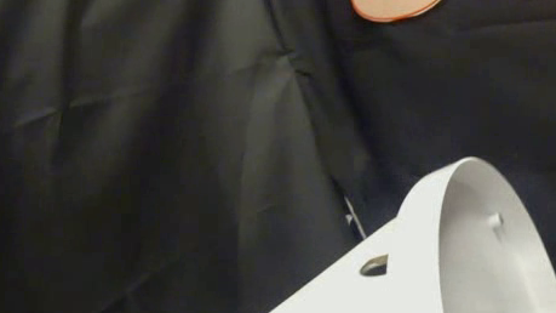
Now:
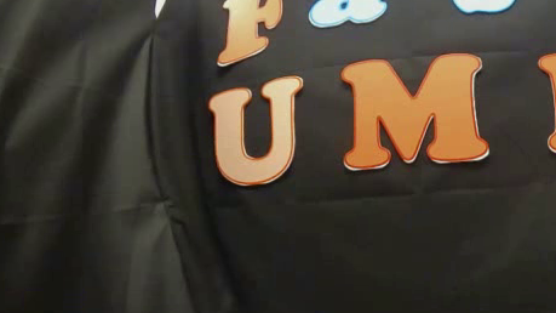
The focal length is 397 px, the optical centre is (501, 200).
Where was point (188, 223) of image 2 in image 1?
[316, 76]
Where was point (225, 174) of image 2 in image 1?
[364, 13]
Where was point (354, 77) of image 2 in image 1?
out of view
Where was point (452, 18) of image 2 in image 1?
out of view
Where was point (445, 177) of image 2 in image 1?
out of view
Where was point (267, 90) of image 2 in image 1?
out of view
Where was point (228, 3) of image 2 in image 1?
out of view
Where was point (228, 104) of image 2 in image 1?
out of view
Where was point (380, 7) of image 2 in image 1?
out of view
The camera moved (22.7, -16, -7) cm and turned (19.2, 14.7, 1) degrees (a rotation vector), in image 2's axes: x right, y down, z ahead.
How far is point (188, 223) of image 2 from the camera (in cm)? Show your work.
Match in image 1: (316, 76)
Lens distortion: too large to triangulate
Depth ≈ 99.3 cm
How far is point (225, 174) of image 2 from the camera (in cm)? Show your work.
Match in image 1: (364, 13)
Lens distortion: too large to triangulate
Depth ≈ 101.4 cm
